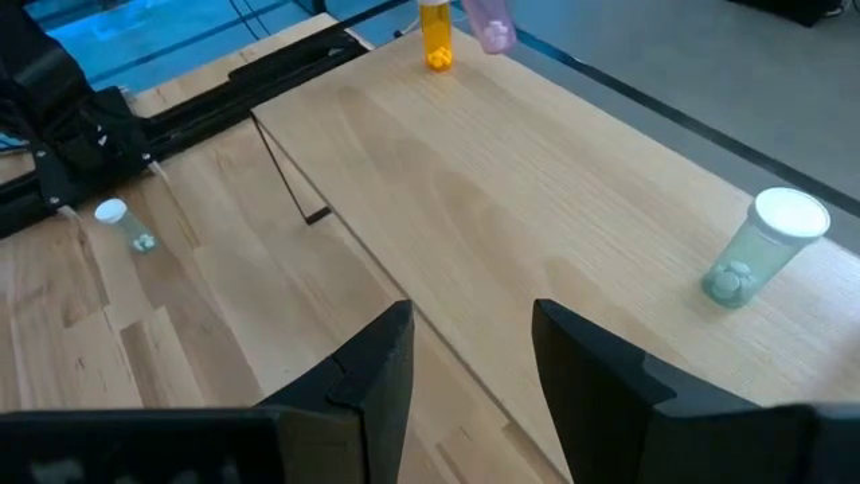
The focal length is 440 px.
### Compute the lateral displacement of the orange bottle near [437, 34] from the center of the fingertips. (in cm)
1.3 cm to the left.

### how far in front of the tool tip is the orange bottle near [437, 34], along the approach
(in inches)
Approximately 11.1 in.

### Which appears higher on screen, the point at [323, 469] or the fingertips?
The fingertips.

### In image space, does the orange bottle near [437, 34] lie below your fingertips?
No.

